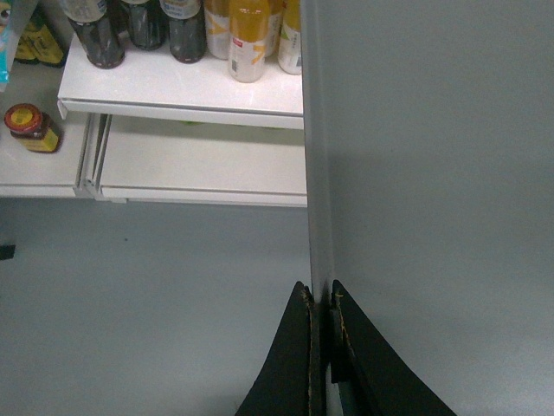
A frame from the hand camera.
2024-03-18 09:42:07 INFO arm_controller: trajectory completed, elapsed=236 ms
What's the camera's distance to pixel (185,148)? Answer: Approximately 87.1cm.
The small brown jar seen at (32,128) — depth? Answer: Approximately 73.1cm.
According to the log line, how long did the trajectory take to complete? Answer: The trajectory took 236 ms to complete.
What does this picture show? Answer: A view from above of white shelves with bottles and a small jar, a plain grey floor, a large smooth grey surface on the right, and dark gripper fingers at the bottom.
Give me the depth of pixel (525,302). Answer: Approximately 11.3cm.
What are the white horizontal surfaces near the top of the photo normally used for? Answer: Holding or displaying goods
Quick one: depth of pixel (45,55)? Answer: Approximately 80.4cm.
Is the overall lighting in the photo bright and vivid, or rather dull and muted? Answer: Rather dull and muted
